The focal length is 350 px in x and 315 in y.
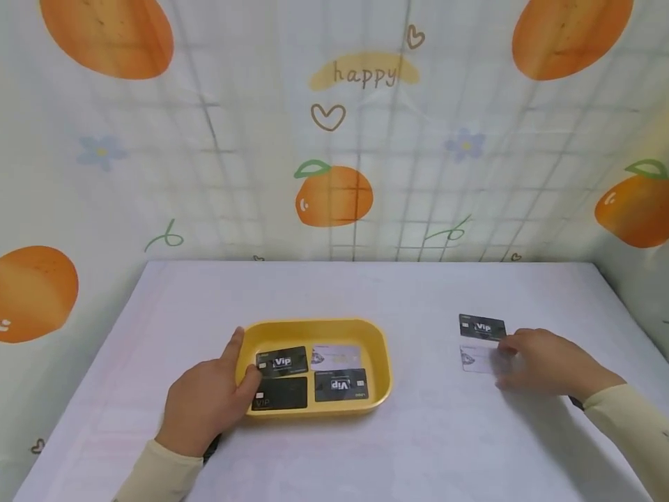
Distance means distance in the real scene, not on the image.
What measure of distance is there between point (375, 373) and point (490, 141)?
1.537ft

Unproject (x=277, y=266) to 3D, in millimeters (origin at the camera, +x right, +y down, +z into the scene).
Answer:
(-131, 39, 798)

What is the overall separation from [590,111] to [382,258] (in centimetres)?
48.2

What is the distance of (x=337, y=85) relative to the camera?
51.1 centimetres

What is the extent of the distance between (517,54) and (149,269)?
2.635 feet

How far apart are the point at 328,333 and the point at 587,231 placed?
614 millimetres

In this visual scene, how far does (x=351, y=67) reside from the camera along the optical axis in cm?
49.3

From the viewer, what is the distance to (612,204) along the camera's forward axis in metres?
0.67

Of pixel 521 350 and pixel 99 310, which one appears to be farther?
pixel 99 310

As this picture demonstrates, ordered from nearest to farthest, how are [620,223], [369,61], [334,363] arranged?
[369,61] → [334,363] → [620,223]

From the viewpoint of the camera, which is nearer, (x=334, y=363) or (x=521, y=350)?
(x=521, y=350)

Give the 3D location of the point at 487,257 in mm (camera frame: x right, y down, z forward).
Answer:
(363, 17, 803)

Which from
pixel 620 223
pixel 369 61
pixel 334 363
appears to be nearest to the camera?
pixel 369 61

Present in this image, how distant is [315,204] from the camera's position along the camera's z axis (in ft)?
2.23

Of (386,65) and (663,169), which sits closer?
(386,65)

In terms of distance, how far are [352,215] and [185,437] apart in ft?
1.61

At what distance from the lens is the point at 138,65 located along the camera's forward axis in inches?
19.35

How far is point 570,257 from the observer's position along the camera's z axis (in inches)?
31.24

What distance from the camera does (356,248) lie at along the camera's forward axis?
79.2 cm

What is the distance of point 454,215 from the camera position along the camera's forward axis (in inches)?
27.60

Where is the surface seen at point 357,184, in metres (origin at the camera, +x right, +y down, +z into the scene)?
(0.045, -0.139, 0.656)

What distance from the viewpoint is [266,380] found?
57.1 centimetres

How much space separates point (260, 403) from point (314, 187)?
41.6cm
